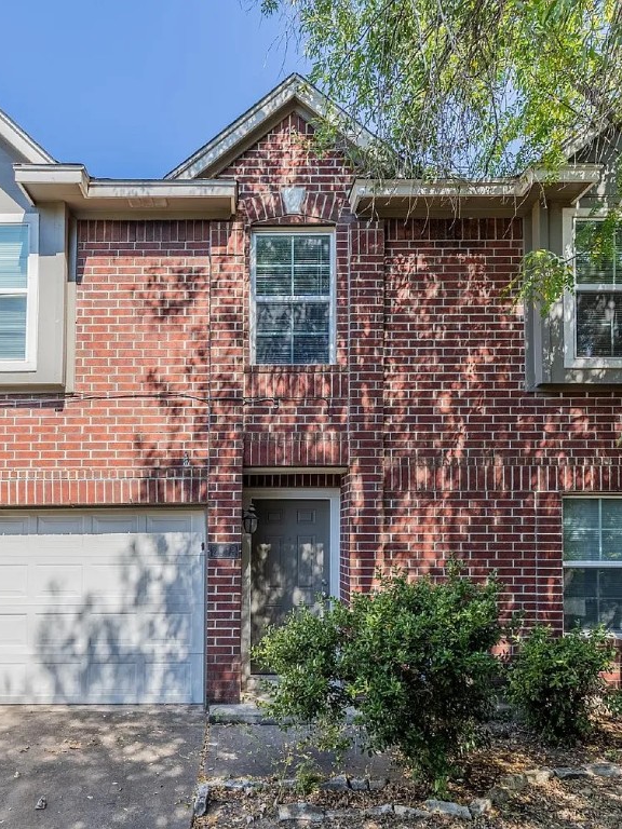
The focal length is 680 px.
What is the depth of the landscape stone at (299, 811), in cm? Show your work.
Edge pixels: (278, 813), (324, 813)
Real size ≈ 30.7 cm
Apparent size = 324 − 278 = 46 px
Depth = focal length × real size ÷ apparent size = 680 × 30.7 ÷ 46 = 453.8 cm
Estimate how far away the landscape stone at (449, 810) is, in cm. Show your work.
Edge pixels: (425, 806), (472, 813)
Real size ≈ 31.0 cm
Apparent size = √((472 − 425)² + (813 − 806)²) = 48 px
Depth = focal length × real size ÷ apparent size = 680 × 31.0 ÷ 48 = 439.2 cm
